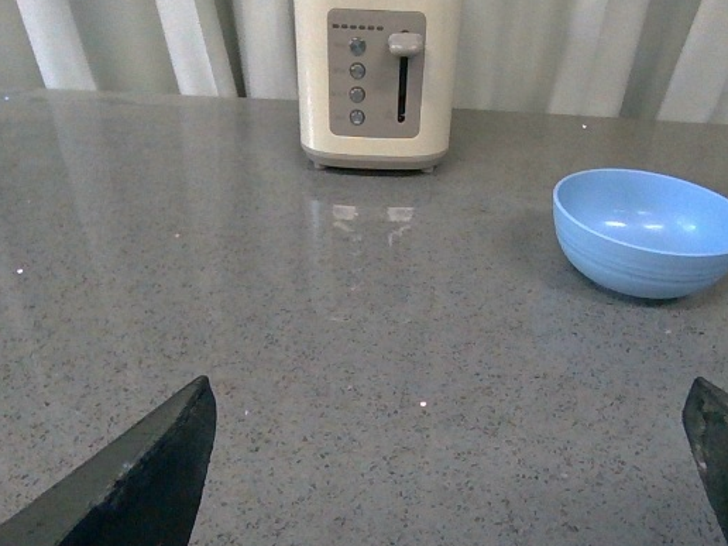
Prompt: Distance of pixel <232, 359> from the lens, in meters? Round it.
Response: 0.33 meters

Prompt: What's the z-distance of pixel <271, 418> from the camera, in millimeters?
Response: 295 millimeters

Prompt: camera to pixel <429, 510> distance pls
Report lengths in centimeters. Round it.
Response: 25 centimeters

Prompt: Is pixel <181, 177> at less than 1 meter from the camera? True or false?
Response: true

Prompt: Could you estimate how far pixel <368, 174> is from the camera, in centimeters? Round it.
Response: 58 centimeters

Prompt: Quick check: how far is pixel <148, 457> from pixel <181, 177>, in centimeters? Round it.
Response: 52 centimeters

